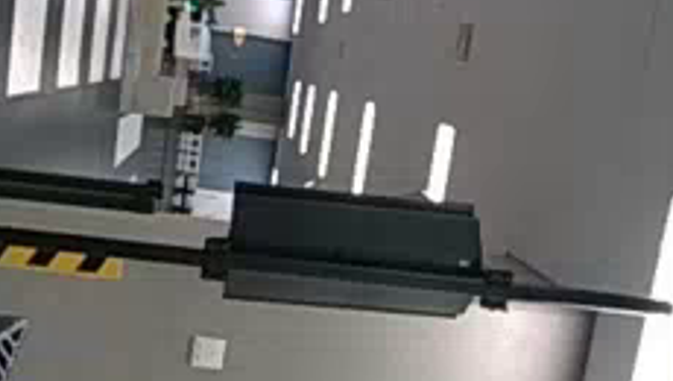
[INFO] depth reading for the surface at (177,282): 8 feet
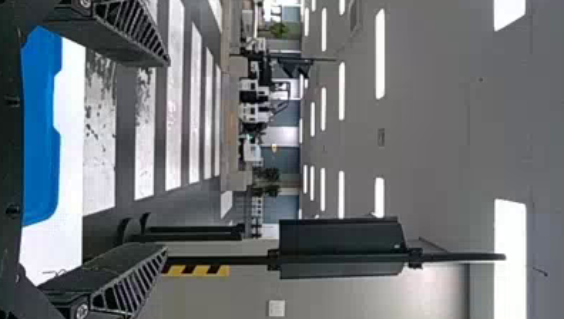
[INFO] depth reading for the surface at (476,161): 8 feet
